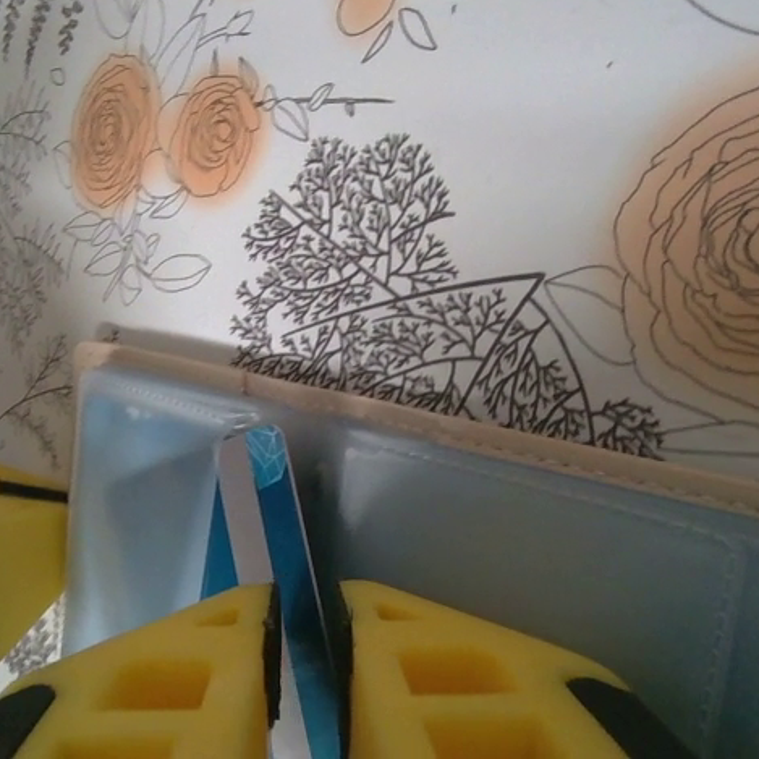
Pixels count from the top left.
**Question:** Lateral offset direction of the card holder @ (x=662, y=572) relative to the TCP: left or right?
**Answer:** right

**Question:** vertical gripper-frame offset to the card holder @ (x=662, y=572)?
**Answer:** up by 1.7 cm

